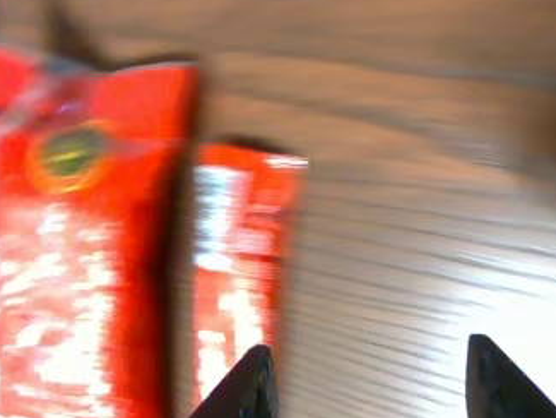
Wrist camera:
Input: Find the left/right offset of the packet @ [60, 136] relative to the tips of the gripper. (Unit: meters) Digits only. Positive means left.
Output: +0.102
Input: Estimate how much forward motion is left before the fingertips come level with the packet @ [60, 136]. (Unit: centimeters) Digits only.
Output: 10.6
